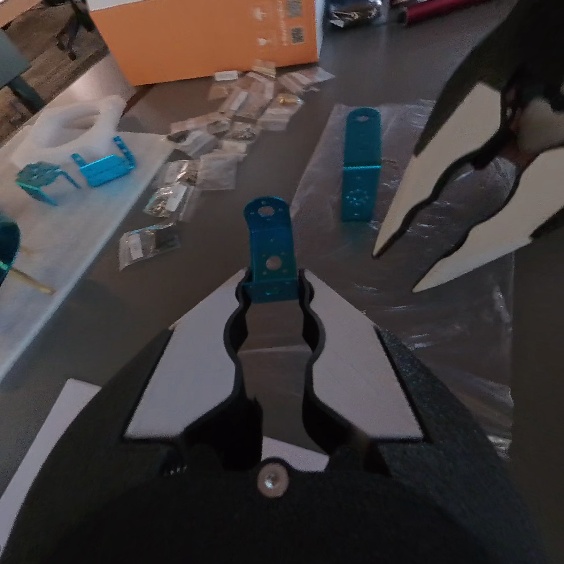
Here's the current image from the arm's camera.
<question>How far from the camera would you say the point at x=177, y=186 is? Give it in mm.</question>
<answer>About 286 mm</answer>
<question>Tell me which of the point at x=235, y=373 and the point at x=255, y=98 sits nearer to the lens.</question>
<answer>The point at x=235, y=373</answer>
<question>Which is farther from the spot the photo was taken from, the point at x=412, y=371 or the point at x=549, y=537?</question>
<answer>The point at x=549, y=537</answer>
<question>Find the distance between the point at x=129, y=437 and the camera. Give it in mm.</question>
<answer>About 60 mm</answer>
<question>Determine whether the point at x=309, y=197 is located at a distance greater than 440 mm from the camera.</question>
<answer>No</answer>
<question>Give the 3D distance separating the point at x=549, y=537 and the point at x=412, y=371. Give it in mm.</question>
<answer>About 142 mm</answer>
